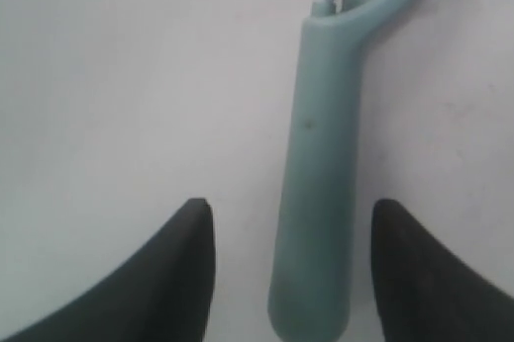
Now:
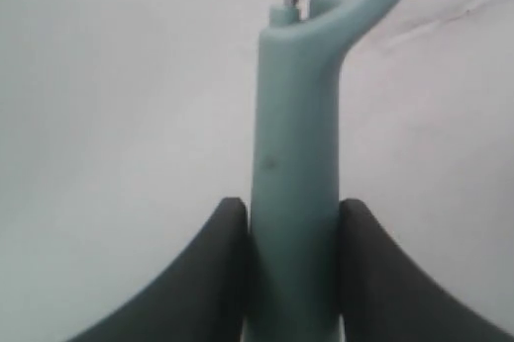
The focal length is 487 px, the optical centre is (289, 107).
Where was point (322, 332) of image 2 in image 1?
moved
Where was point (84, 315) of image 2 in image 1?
hidden
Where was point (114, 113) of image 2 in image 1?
[70, 94]
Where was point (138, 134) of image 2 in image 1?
[103, 121]
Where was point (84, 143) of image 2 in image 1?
[35, 133]
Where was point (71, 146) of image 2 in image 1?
[19, 137]
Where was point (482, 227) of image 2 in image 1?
out of view
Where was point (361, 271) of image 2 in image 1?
on the gripper
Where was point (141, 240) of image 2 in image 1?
[115, 250]
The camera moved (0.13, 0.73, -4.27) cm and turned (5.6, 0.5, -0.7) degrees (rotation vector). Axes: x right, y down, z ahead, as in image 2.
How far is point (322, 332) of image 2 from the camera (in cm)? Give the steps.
In image 1: it moved, so can't triangulate
Depth by eye ≈ 10.4 cm
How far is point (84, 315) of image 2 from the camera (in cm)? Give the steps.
In image 1: hidden, so can't triangulate
Depth by eye ≈ 19.8 cm
